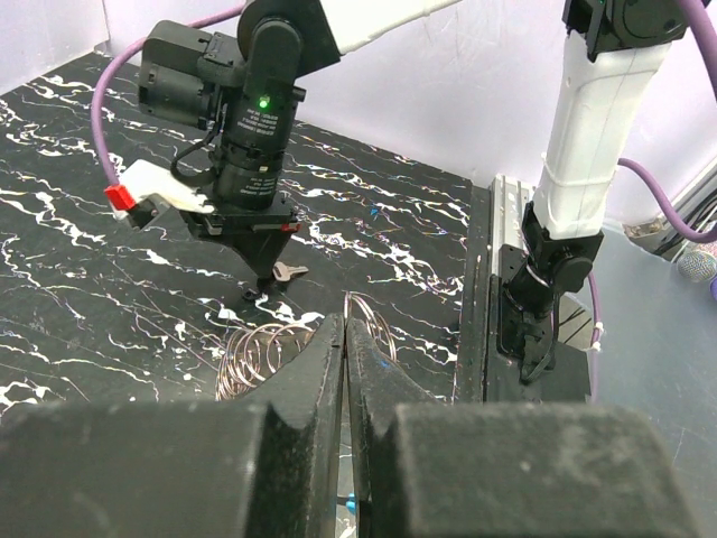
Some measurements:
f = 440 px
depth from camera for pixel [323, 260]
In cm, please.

55.1 centimetres

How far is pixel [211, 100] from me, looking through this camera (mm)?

342 millimetres

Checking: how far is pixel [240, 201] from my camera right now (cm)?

38.9 centimetres

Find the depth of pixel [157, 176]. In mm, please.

364 millimetres

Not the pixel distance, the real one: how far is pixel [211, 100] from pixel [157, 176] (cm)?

7.8 centimetres

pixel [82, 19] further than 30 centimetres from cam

yep

